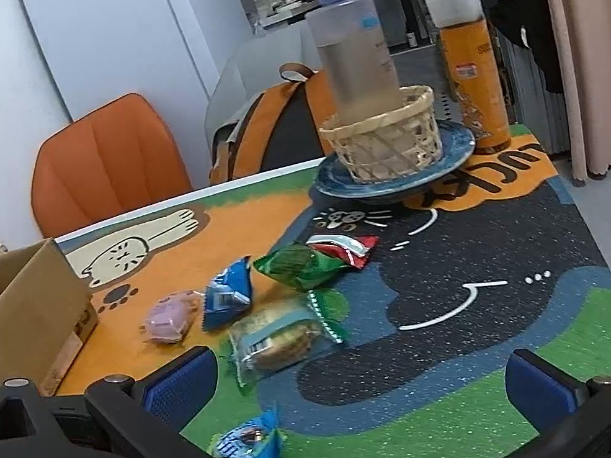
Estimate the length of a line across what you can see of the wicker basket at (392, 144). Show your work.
True size ≈ 9.6 cm
Opposite edges: (339, 158), (434, 120)
Size in the image = √((434 − 339)² + (158 − 120)²) = 102 px
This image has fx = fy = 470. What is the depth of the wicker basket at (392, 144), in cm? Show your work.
Distance from the camera = focal length × true size / size in the image = 470 × 9.6 / 102 = 44.2 cm
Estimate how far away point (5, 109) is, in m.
1.004
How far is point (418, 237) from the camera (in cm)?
37.5
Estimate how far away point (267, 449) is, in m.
0.212
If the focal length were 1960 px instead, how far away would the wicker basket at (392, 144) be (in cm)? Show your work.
Distance from the camera = focal length × true size / size in the image = 1960 × 9.6 / 102 = 184.5 cm
